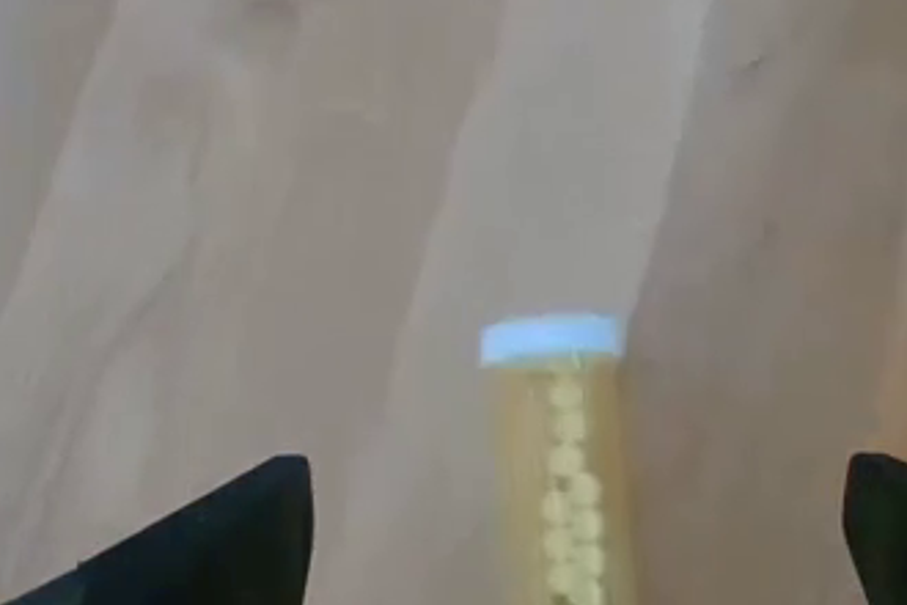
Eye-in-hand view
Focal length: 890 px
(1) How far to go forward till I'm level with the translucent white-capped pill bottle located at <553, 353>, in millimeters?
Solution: Approximately 48 millimeters.
